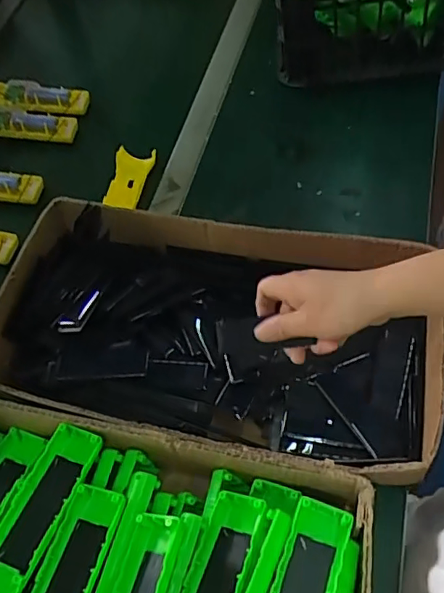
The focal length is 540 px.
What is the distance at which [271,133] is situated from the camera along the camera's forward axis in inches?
34.47

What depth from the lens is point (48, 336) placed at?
542 millimetres

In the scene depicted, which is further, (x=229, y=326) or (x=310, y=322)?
(x=229, y=326)

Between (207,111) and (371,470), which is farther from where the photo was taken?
(207,111)

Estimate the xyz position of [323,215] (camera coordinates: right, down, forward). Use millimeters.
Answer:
(129, -103, 696)

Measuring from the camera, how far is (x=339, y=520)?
41.1cm

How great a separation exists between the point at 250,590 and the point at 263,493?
8.8cm

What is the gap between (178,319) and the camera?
579 millimetres

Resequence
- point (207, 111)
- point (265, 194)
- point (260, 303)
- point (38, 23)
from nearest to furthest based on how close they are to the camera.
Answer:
point (260, 303) → point (265, 194) → point (207, 111) → point (38, 23)

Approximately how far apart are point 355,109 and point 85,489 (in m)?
0.652

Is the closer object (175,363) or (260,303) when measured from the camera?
(260,303)

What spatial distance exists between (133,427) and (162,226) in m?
0.234

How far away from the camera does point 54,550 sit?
1.379 feet

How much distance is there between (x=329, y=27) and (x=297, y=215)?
0.322 m

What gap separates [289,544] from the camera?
39.9 cm

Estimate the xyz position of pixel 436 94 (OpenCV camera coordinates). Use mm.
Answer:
(319, -300, 822)

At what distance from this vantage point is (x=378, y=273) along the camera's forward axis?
424 mm

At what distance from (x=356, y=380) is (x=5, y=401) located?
32.7cm

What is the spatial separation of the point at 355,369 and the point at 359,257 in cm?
11.5

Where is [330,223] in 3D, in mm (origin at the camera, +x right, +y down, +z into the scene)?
(140, -94, 705)

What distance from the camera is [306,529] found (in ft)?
1.366

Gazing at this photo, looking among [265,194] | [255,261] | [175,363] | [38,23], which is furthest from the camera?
[38,23]

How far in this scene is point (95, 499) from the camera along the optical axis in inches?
17.53
